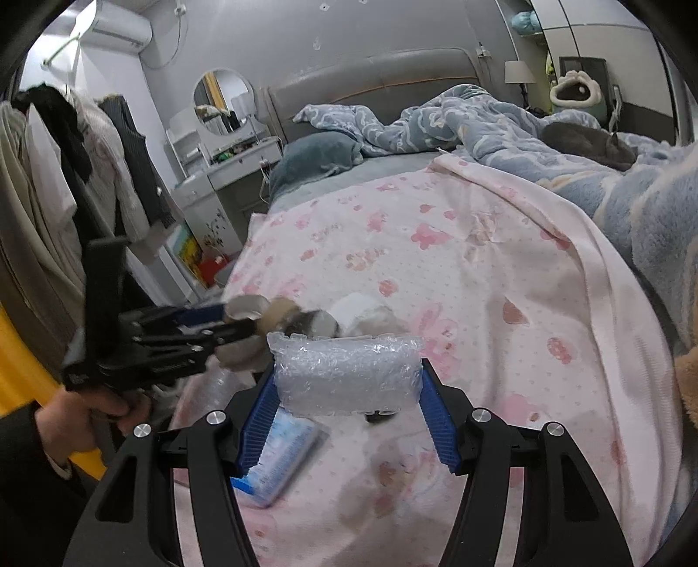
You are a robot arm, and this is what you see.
What's farther from the viewpoint: pixel <242, 164> or pixel <302, 508>?
pixel <242, 164>
How far away from the viewer does pixel <561, 364> sit? I need it in inches.
5.5
ok so pixel <165, 471> and pixel <400, 157>, which one is further away from the camera in this shot
pixel <400, 157>
what is the distance from camera to pixel <490, 163> minus the distance to pixel <306, 481>
I need it in inches.
8.3
Straight-line distance, pixel <242, 164> to pixel <400, 157>? I need it in inches.
40.4
